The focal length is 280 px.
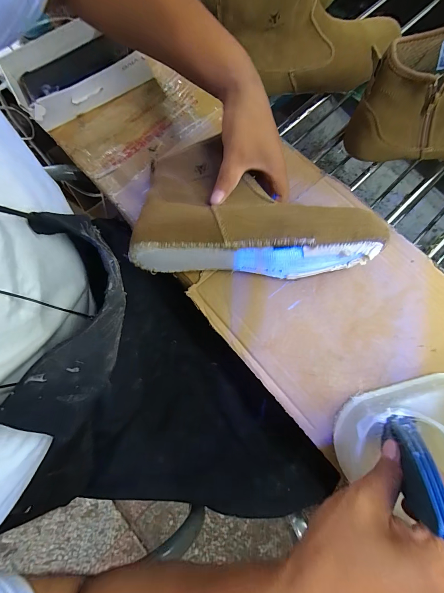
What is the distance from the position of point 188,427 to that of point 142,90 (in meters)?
0.515

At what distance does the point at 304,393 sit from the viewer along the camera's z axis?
31.5 centimetres

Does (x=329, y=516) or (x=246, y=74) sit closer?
(x=329, y=516)

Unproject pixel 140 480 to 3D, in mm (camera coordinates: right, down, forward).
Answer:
(-108, 245, 425)

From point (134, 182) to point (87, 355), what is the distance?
244 mm

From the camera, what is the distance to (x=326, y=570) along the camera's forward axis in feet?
0.590

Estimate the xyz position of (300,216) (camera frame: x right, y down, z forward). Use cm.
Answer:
(7.3, -7.6, 24.2)

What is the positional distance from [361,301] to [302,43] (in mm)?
367

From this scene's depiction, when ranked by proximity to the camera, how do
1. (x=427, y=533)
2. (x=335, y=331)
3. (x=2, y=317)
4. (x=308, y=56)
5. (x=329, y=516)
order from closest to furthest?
(x=427, y=533) → (x=329, y=516) → (x=2, y=317) → (x=335, y=331) → (x=308, y=56)

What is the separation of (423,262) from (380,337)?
107mm

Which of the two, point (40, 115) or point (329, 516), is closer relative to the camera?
point (329, 516)

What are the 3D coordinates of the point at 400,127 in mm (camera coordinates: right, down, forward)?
(226, -215, 312)

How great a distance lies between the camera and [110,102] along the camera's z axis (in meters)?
0.402

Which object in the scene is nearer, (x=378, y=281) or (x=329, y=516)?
(x=329, y=516)

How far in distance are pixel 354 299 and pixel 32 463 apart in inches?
13.70

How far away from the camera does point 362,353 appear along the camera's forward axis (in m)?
0.312

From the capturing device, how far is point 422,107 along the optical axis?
280 mm

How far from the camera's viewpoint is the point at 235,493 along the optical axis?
0.430m

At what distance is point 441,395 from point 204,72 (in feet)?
1.231

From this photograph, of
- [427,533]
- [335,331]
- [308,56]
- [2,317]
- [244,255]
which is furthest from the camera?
[308,56]

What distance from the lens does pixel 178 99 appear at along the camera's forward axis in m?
0.393

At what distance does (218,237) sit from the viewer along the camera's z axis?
0.262m

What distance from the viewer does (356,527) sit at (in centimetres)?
18.3
